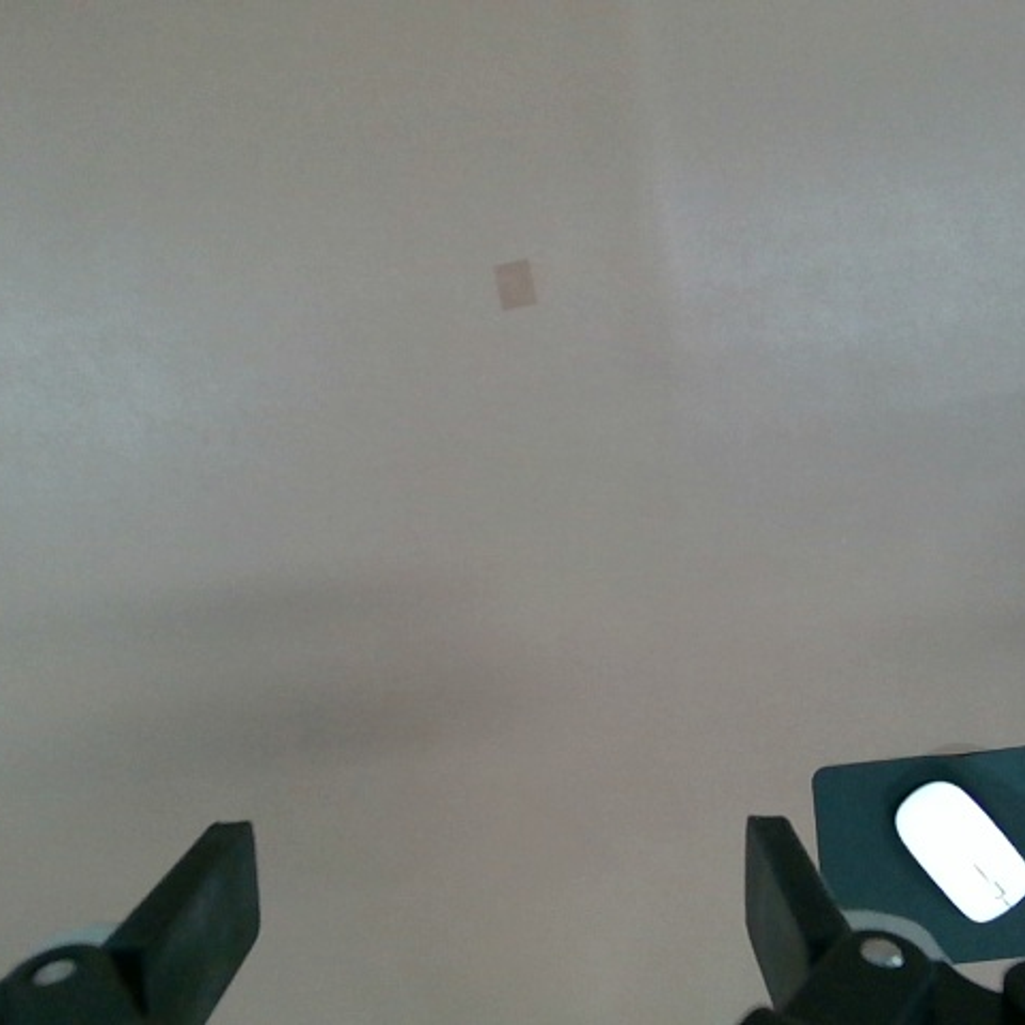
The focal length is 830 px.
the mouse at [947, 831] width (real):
0.057 metres
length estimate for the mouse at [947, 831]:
0.107 metres
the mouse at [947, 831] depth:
0.565 metres
